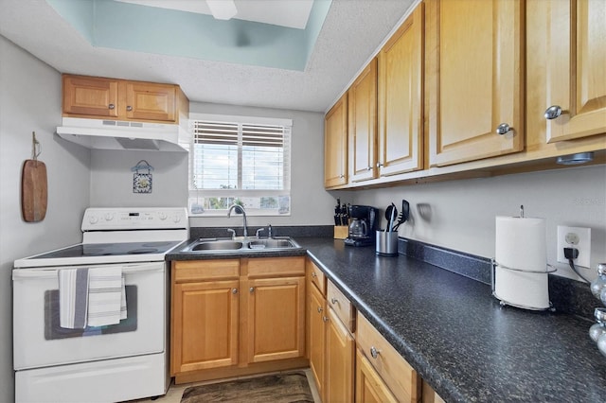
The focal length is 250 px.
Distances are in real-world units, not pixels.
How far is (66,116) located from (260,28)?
155cm

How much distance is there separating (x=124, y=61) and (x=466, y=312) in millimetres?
2323

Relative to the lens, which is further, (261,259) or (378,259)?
(261,259)

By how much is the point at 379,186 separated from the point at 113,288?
6.13ft

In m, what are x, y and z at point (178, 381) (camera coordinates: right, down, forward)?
(-0.87, 1.26, 1.76)

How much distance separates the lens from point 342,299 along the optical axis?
3.84 ft

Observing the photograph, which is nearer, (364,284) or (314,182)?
(364,284)

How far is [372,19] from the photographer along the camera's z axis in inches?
49.7

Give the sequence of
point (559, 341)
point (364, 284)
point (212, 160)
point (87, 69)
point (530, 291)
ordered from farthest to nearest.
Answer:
point (212, 160)
point (87, 69)
point (364, 284)
point (530, 291)
point (559, 341)

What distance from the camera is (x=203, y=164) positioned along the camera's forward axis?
2.42 metres

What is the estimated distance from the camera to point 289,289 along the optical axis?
6.08 ft

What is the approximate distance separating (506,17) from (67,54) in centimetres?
229

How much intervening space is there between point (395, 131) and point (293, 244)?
128 centimetres

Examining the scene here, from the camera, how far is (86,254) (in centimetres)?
163

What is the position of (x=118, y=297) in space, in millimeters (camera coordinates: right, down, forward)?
(-1096, 572, 1505)

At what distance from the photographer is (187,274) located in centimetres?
171

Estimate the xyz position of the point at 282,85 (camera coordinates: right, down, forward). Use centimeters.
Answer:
(-16, -91, 199)

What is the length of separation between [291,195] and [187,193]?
984 mm

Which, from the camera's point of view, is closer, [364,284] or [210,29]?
[364,284]

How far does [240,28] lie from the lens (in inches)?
67.1

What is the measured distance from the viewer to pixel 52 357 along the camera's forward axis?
1473 millimetres

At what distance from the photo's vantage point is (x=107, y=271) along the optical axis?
1499 mm

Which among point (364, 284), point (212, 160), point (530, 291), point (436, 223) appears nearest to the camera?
point (530, 291)
